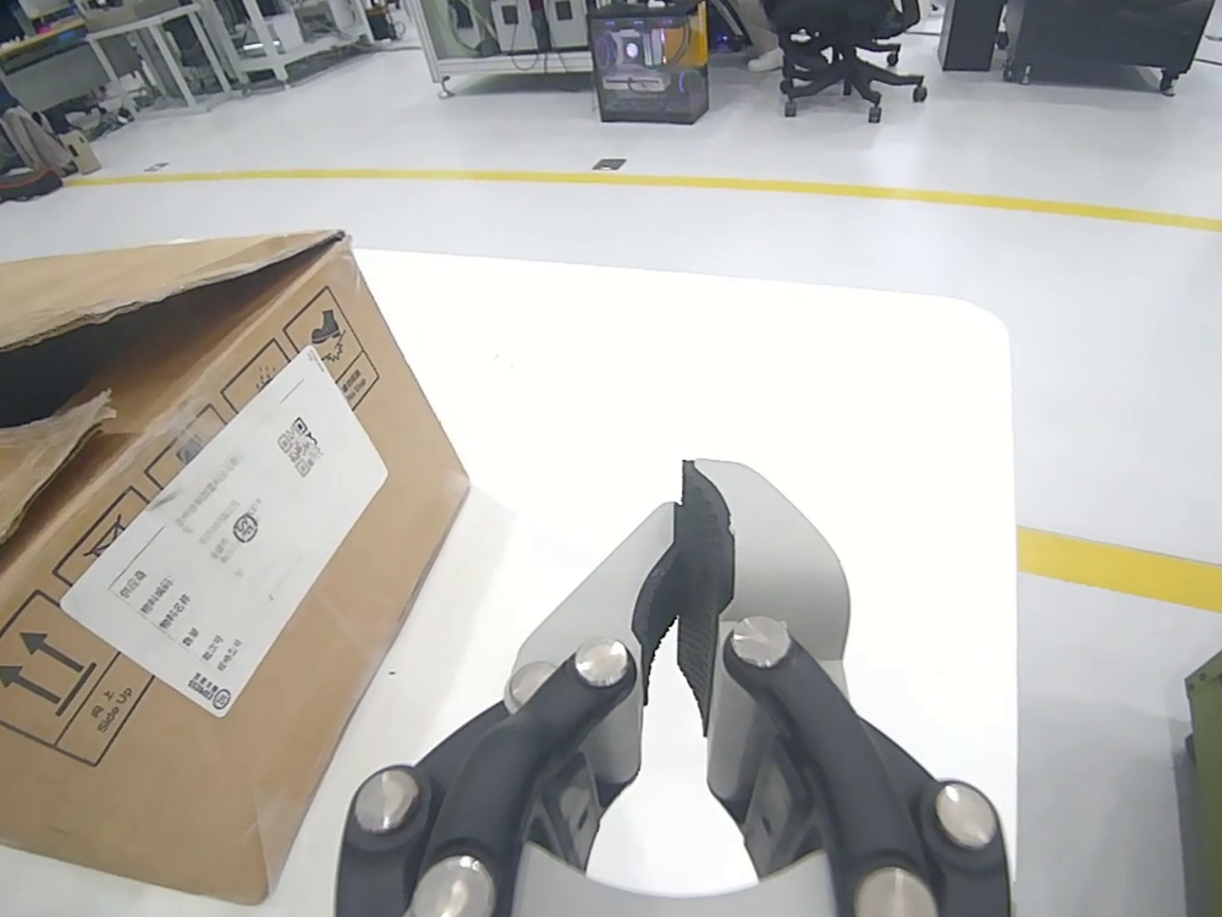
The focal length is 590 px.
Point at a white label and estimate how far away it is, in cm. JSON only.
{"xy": [197, 589], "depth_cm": 19.8}
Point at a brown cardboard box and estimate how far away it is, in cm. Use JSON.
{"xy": [120, 477], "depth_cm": 17.1}
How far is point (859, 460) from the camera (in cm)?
35.7
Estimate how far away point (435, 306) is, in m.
0.528
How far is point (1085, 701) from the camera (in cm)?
82.9
